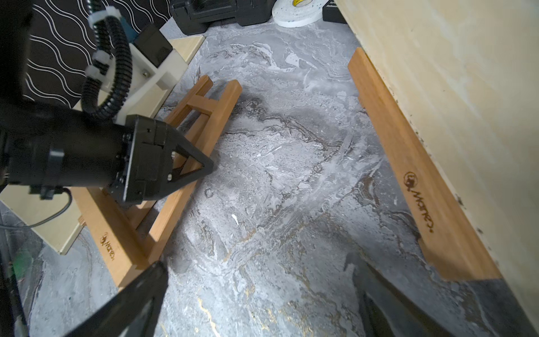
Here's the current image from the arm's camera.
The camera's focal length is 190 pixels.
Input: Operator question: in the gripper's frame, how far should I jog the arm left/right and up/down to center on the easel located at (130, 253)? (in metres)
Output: Left: 0.126 m and down: 0.063 m
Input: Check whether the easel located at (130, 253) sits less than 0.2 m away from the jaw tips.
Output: Yes
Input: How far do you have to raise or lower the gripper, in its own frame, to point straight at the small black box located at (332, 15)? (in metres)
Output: Up: 0.154 m
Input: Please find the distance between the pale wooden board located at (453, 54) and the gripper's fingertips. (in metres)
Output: Approximately 0.163 m
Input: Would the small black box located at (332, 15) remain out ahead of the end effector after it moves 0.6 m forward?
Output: No
